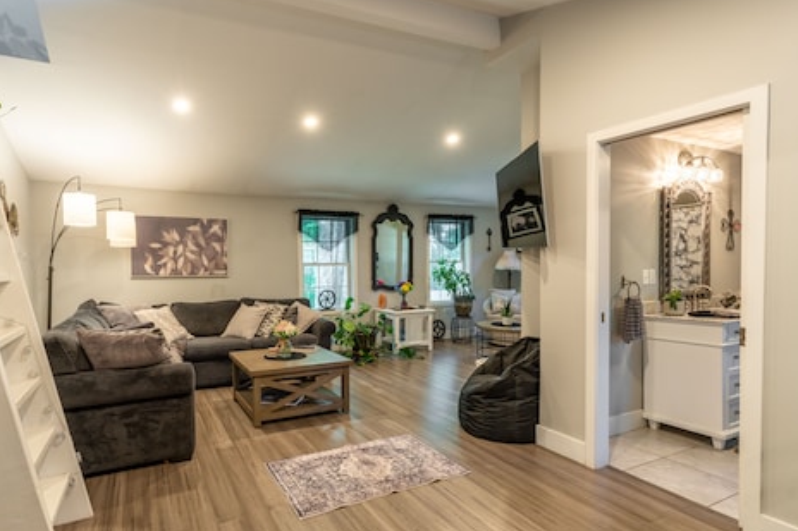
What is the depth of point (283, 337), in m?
3.860
